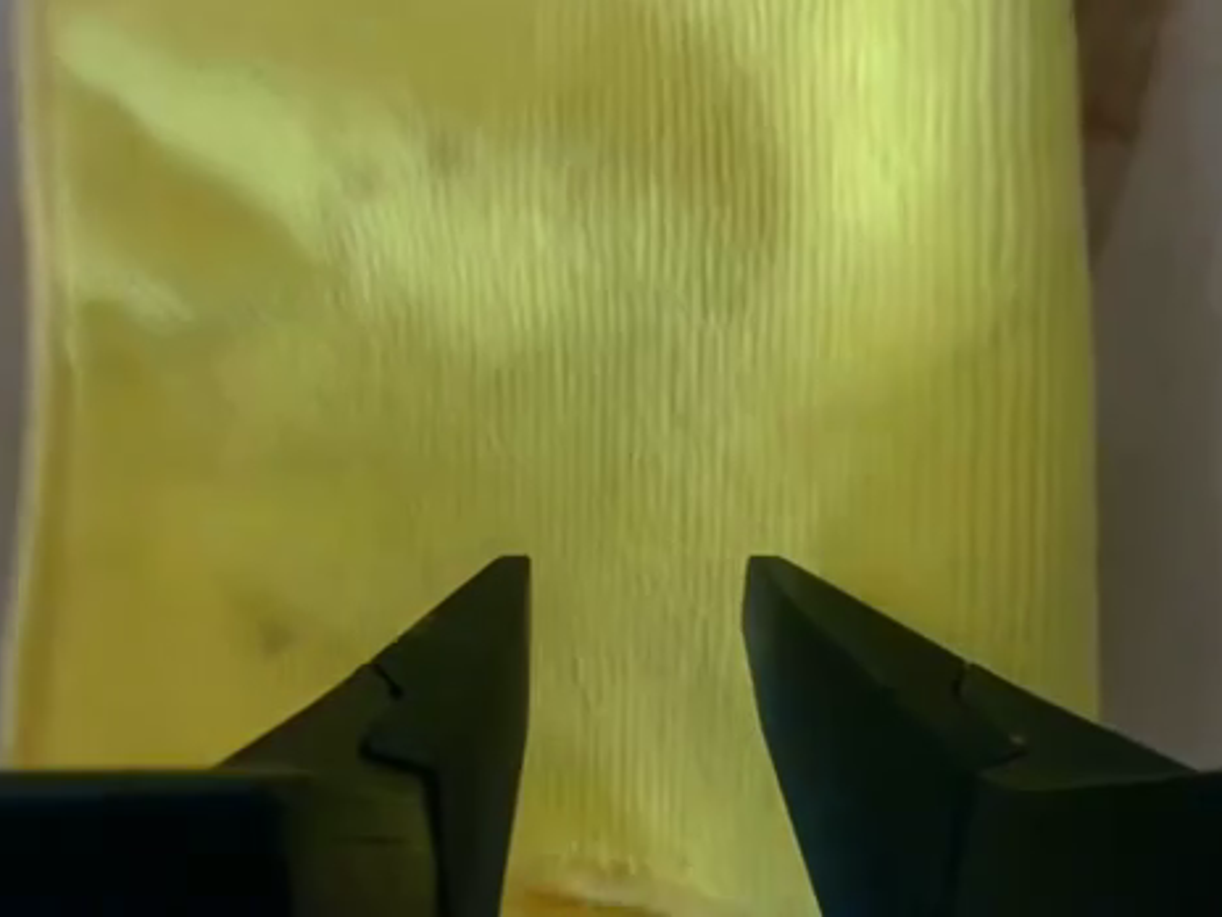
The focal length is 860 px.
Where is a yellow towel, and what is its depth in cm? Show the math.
Position in the image: (562, 267)
Endpoints: (35, 441), (1089, 441)
Size in pixels = 1089 - 35 = 1054 px
Physical size ~ 15.8 cm
Distance from the camera = focal length * physical size / size in pixels = 860 * 15.8 / 1054 = 12.9 cm
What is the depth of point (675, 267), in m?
0.124
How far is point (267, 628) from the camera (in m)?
0.136
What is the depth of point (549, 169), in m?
0.127
